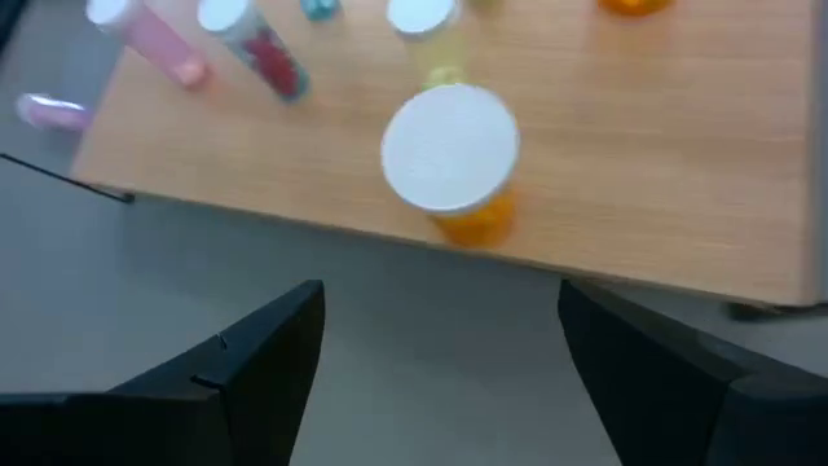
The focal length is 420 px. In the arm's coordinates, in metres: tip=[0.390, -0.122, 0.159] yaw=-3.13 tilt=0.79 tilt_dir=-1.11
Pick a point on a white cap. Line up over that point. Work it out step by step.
White cap: at (450, 153)
Going straight down, the gripper lands at: (527, 340)
Gap right in the picture ≈ -0.001 m
Gap up in the picture ≈ 0.048 m
Picture right, in the arm's axes = (cos(yaw), sin(yaw)) = (cos(-3.13), sin(-3.13)) = (-1.000, -0.012)
Picture up, in the arm's axes = (-sin(yaw), cos(yaw)) = (0.012, -1.000)
Move = gap right × picture right + gap up × picture up = -0.001 × (-1.000, -0.012) + 0.048 × (0.012, -1.000) = (0.002, -0.048) m
New position = tip + move = (0.390, -0.122) + (0.002, -0.048) = (0.392, -0.170) m
Length of the move = √(0.002² + (-0.048)²) = 0.048 m
Lined up to begin with (within 0.02 m)? 0.048 ≥ 0.02, so no
